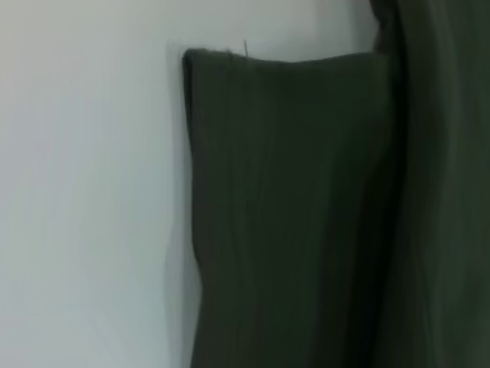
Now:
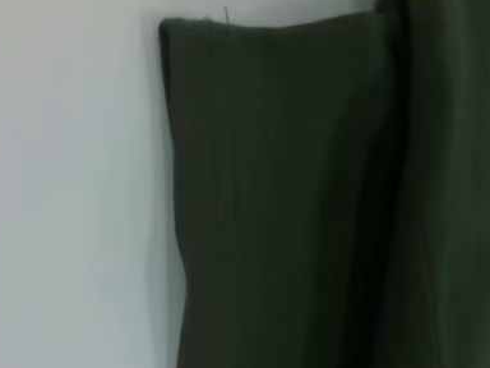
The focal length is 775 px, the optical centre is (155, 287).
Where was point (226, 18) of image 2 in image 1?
[245, 51]
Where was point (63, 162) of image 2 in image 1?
[94, 178]
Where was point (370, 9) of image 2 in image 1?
[371, 50]
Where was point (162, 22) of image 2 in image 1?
[186, 52]
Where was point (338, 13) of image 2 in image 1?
[344, 51]
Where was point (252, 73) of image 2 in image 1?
[266, 103]
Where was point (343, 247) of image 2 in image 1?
[346, 268]
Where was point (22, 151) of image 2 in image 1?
[57, 166]
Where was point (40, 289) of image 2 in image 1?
[70, 295]
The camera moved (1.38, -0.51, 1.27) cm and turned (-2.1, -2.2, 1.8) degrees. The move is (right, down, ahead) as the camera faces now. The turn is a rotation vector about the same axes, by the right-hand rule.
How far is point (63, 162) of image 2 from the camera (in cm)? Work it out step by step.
In image 1: (94, 178)
Lens distortion: small
Corrected for the turn = (94, 178) rotated by (2.1, 2.2, -1.8) degrees = (120, 151)
Shift in x = 120 - 63 = 57 px
Pixels from centre = 120 - 155 = -35 px
Depth = (focal length * move right - pixels from centre * move ahead) / shift = (775 * 1.38 - (-35) * 1.27) / 57 = (1069.5 - (-44.45)) / 57 = 1113.95 / 57 = 19.5 cm
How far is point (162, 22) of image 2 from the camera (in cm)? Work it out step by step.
In image 1: (186, 52)
Lens distortion: small
Corrected for the turn = (186, 52) rotated by (2.1, 2.2, -1.8) degrees = (208, 19)
Shift in x = 208 - 162 = 46 px
Pixels from centre = 208 - 155 = 53 px
Depth = (focal length * move right - pixels from centre * move ahead) / shift = (775 * 1.38 - 53 * 1.27) / 46 = (1069.5 - 67.31) / 46 = 1002.19 / 46 = 21.8 cm
